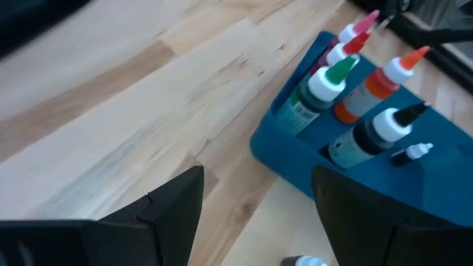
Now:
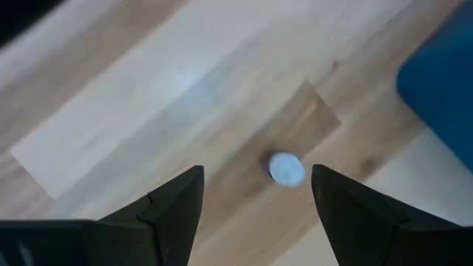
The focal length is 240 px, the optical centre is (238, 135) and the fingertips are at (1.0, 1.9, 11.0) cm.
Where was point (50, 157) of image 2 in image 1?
out of view
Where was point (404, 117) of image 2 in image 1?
[261, 172]
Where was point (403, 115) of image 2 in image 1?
[259, 171]
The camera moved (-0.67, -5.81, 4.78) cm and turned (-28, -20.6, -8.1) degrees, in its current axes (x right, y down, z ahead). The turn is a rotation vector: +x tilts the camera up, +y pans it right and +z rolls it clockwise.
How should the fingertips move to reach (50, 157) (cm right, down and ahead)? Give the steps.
Same point in image 1: out of view, so can't triangulate
Depth ≈ 16.0 cm
Right of the camera ≈ -12.7 cm
Down from the camera ≈ 1.5 cm
Offset = (right, down, depth) - fingertips = (-12.7, 1.5, 16.0) - (1.0, 1.9, 11.0) = (-13.7, -0.4, 5.0) cm
Is that point where the fingertips would close? no
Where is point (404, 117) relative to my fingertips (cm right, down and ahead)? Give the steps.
Same point in image 1: (261, 172)
Lens distortion: small
With the camera's turn undone = (261, 172) rotated by (28, 20.6, 8.1) degrees = (363, 58)
Shift in y = 58 - 117 = -59 px
Pixels from centre = 58 - 135 = -77 px
Depth = (focal length × move down - pixels from centre × move ahead) / shift = (240 × (-5.81) - (-77) × 4.78) / (-59) = (-1394.4 - (-368.06)) / (-59) = -1026.34 / (-59) = 17.4 cm
Right of the camera = (x - centre x) × depth / focal length = (404 - 238) × 17.4 / 240 = 12.0 cm
Down from the camera = (y - centre y) × depth / focal length = (117 - 135) × 17.4 / 240 = -1.3 cm
Offset = (right, down, depth) - fingertips = (12.0, -1.3, 17.4) - (1.0, 1.9, 11.0) = (11.0, -3.2, 6.4) cm
Is that point where the fingertips would close? no
